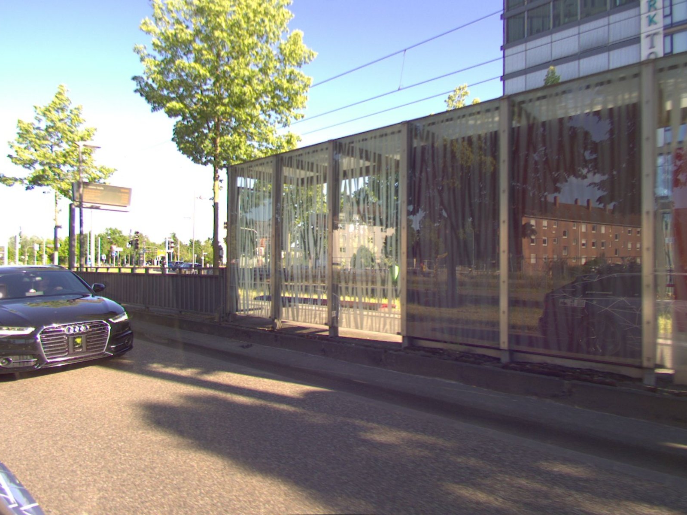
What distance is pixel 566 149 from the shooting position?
4.21 m

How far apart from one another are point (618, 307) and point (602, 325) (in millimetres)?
212

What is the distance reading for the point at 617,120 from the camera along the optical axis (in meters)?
3.90

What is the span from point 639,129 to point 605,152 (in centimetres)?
30

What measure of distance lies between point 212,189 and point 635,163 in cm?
727

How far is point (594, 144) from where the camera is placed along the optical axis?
4.04 meters

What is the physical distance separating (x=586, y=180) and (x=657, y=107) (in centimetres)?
76

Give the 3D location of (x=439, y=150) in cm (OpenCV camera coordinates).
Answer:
(112, -122, 504)

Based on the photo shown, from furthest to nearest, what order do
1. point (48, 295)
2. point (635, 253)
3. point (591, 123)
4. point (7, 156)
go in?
point (7, 156) → point (48, 295) → point (591, 123) → point (635, 253)

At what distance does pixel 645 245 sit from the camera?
3648 millimetres

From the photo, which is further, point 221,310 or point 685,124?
point 221,310

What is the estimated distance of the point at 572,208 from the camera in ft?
13.7

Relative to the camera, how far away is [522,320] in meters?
4.43

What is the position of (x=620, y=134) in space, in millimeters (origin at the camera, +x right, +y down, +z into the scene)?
(2509, -1090, 3940)

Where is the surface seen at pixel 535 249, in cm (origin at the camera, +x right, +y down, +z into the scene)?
(193, -8, 437)

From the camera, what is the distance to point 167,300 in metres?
8.82

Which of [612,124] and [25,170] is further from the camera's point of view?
[25,170]

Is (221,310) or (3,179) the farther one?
(3,179)

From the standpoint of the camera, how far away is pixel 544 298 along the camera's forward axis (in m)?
4.28

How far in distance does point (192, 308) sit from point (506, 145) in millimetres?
6295

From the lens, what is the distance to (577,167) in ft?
13.7

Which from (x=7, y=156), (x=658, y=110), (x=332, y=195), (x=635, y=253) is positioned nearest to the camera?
(x=658, y=110)

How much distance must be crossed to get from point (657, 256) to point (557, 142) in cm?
136
